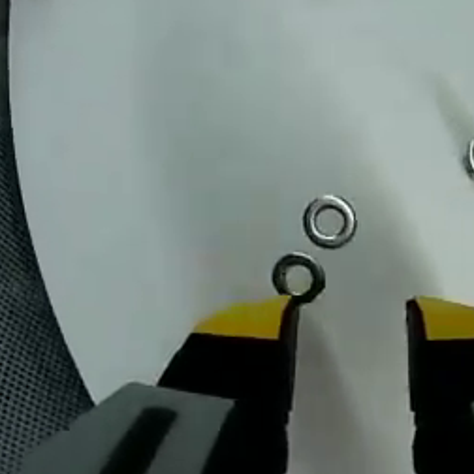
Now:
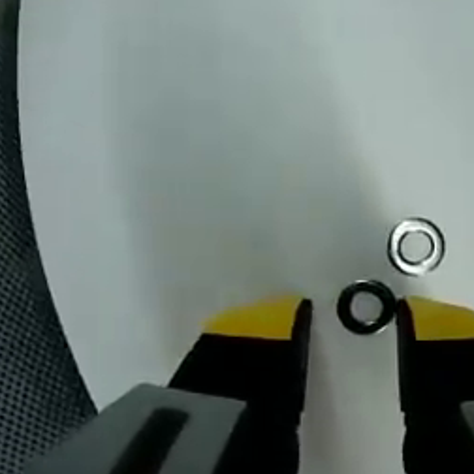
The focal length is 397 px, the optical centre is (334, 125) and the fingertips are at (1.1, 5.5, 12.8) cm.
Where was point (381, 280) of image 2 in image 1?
[305, 254]
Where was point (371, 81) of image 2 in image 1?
[283, 81]
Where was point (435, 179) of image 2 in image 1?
[344, 161]
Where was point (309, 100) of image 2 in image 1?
[233, 104]
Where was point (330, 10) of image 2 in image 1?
[247, 23]
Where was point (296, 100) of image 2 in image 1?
[223, 106]
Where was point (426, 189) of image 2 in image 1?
[335, 170]
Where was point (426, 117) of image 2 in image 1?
[332, 106]
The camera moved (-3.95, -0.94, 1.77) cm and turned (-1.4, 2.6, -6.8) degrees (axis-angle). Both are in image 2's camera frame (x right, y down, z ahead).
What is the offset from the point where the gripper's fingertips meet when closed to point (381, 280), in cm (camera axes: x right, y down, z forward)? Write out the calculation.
In image 1: (305, 254)
Lens distortion: noticeable, but triangulation still works here
With the camera's turn undone = (305, 254) rotated by (1.4, -2.6, 6.8) degrees = (273, 239)
Parallax in x = 273 − 381 = -108 px
Pixels from centre = 273 − 334 = -61 px
Depth = (focal length × move right − pixels from centre × move ahead) / parallax = (397 × (-3.95) − (-61) × 1.77) / (-108) = (-1568.15 − (-107.97)) / (-108) = -1460.18 / (-108) = 13.5 cm
Right of the camera ≈ 1.7 cm
Down from the camera ≈ 5.6 cm
From the fingertips = (right, down, depth) − fingertips = (1.7, 5.6, 13.5) − (1.1, 5.5, 12.8) = (0.6, 0.1, 0.7) cm
Between the fingers? maybe
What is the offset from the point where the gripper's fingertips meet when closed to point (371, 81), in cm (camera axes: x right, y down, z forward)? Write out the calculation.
In image 1: (283, 81)
Lens distortion: small
With the camera's turn undone = (283, 81) rotated by (1.4, -2.6, 6.8) degrees = (271, 64)
Parallax in x = 271 − 371 = -100 px
Pixels from centre = 271 − 334 = -63 px
Depth = (focal length × move right − pixels from centre × move ahead) / parallax = (397 × (-3.95) − (-63) × 1.77) / (-100) = (-1568.15 − (-111.51)) / (-100) = -1456.64 / (-100) = 14.6 cm
Right of the camera = (x − centre x) × depth / focal length = (371 − 334) × 14.6 / 397 = 1.4 cm
Down from the camera = (y − centre y) × depth / focal length = (81 − 125) × 14.6 / 397 = -1.6 cm
From the fingertips = (right, down, depth) − fingertips = (1.4, -1.6, 14.6) − (1.1, 5.5, 12.8) = (0.3, -7.1, 1.8) cm
Between the fingers? no
